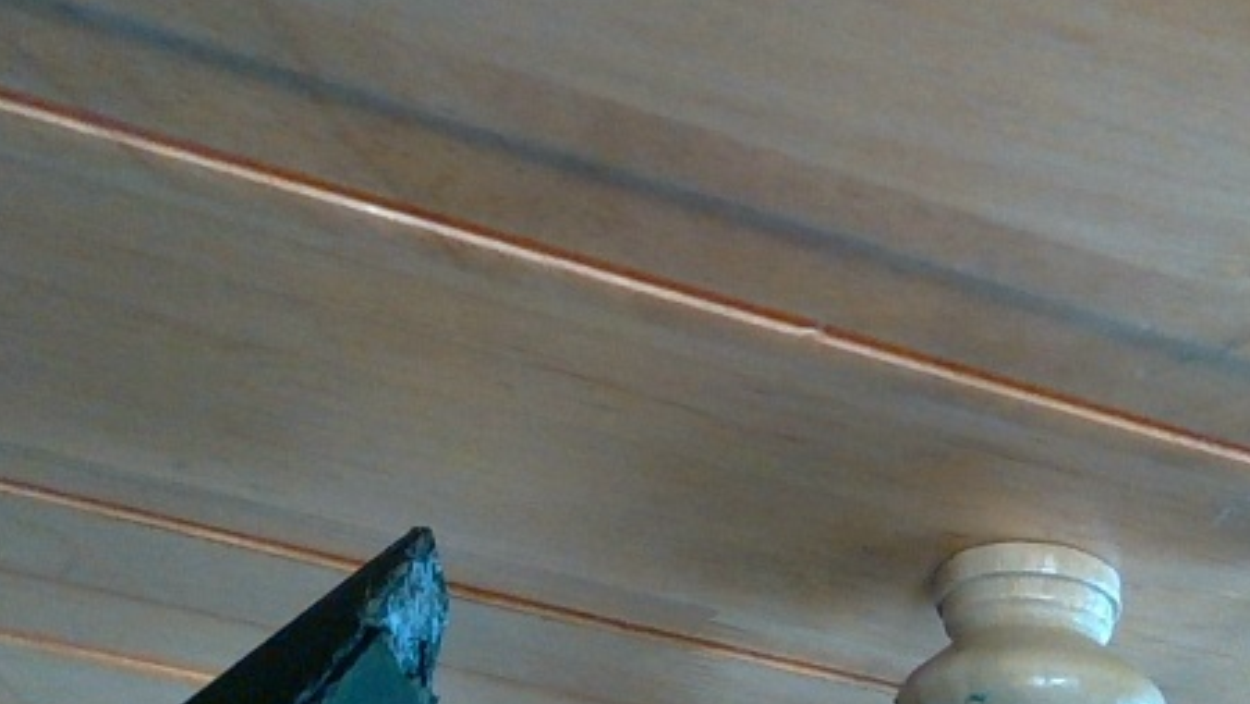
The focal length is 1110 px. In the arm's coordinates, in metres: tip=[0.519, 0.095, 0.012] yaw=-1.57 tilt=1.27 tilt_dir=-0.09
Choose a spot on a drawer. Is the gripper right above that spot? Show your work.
Drawer: at (597, 464)
Going straight down, the gripper lands at: (875, 555)
Gap right in the picture ≈ -0.026 m
Gap up in the picture ≈ 0.007 m
Picture right, in the arm's axes = (cos(yaw), sin(yaw)) = (cos(-1.57), sin(-1.57)) = (0.001, -1.000)
Picture up, in the arm's axes = (-sin(yaw), cos(yaw)) = (1.000, 0.001)
Move = gap right × picture right + gap up × picture up = -0.026 × (0.001, -1.000) + 0.007 × (1.000, 0.001) = (0.007, 0.026) m
New position = tip + move = (0.519, 0.095) + (0.007, 0.026) = (0.526, 0.121) m
Distance to move = √(0.007² + 0.026²) = 0.027 m
Lined up (within 0.02 m)? 0.027 ≥ 0.02, so no
